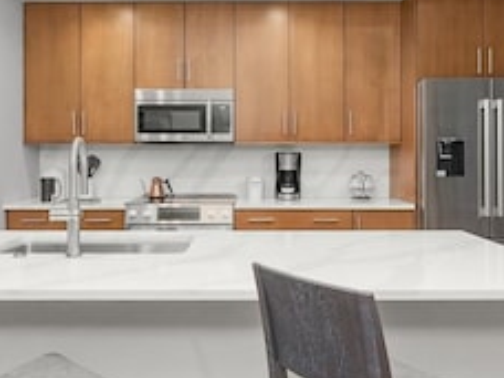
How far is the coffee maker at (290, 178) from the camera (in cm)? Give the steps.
Opposite edges: (288, 150), (288, 200)
True span: about 37.0 cm
Span in pixels = 200 - 150 = 50 px
Focal length: about 620 px
Distance from the camera = focal length * true span / span in pixels = 620 * 37.0 / 50 = 458.8 cm
